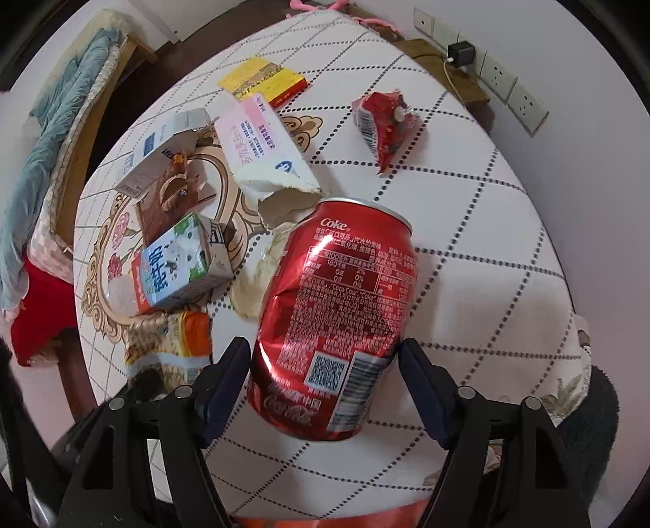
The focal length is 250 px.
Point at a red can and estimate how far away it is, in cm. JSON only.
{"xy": [339, 294], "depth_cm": 9.8}
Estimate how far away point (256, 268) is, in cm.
16.8
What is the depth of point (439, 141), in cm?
14.9
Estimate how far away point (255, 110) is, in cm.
14.9
